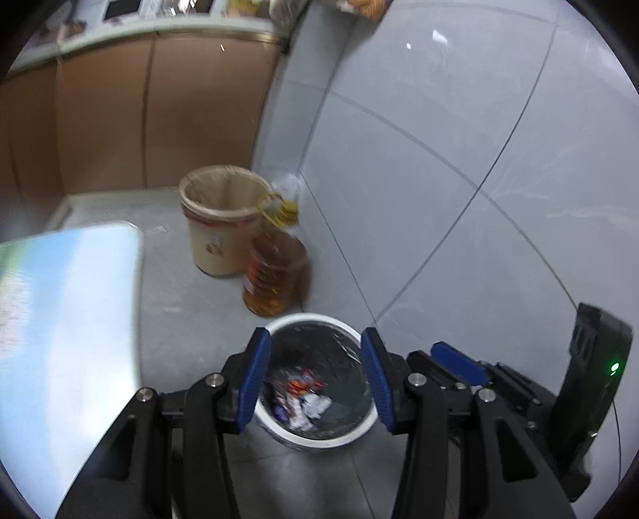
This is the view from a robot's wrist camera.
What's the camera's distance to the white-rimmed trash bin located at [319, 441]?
11.8 in

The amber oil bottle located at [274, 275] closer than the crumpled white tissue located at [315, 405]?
no

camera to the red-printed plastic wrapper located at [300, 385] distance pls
19.3 in

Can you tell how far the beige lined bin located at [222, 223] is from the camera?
22.8 in

